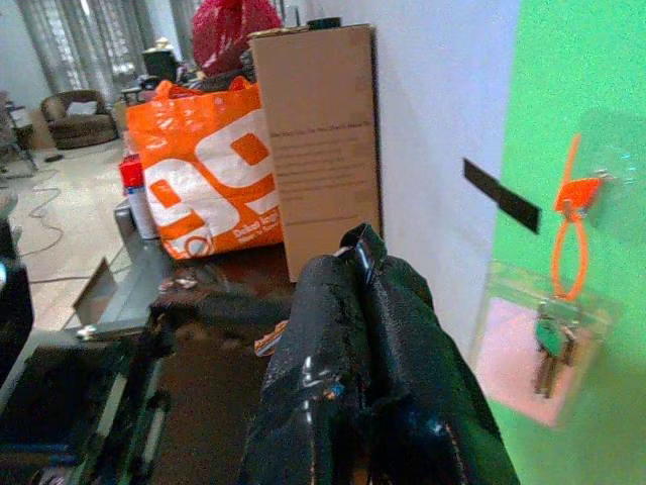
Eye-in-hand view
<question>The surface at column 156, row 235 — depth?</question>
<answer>About 918 millimetres</answer>
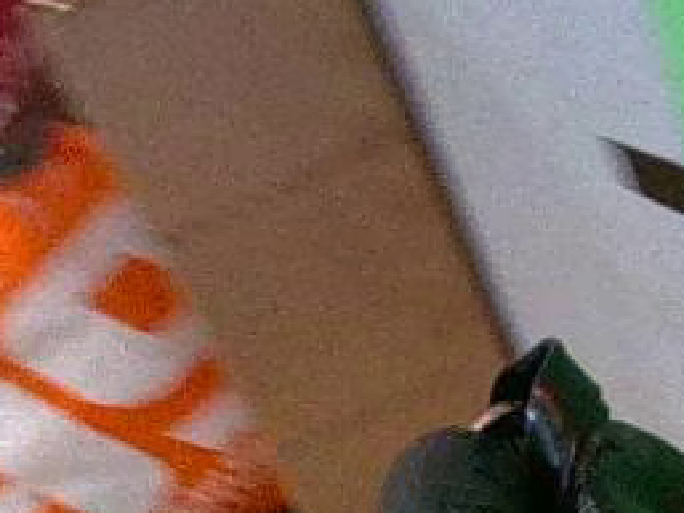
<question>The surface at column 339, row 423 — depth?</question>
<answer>About 648 millimetres</answer>
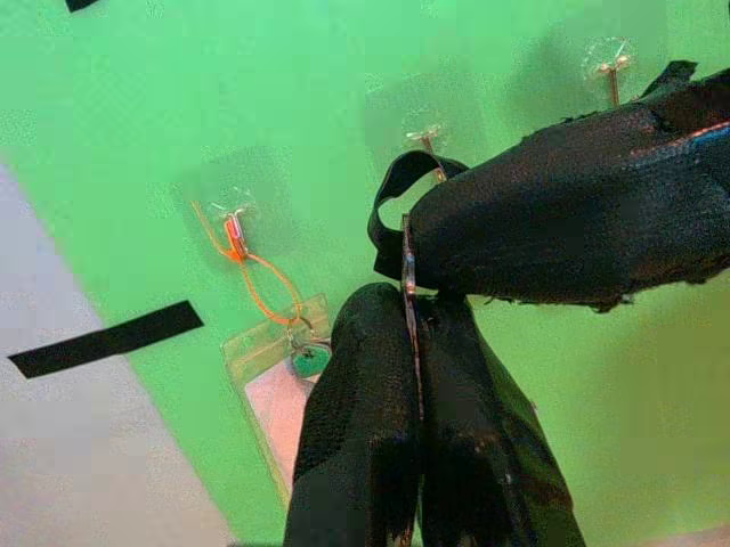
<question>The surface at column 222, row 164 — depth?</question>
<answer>About 221 millimetres</answer>
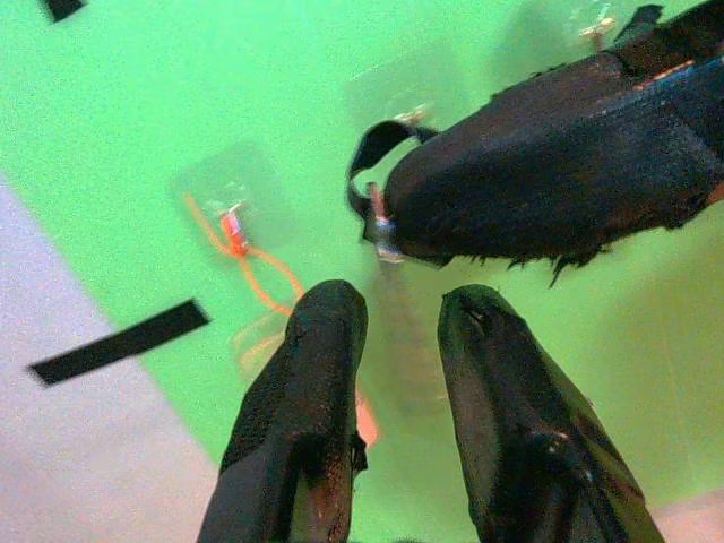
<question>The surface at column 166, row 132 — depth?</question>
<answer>About 218 millimetres</answer>
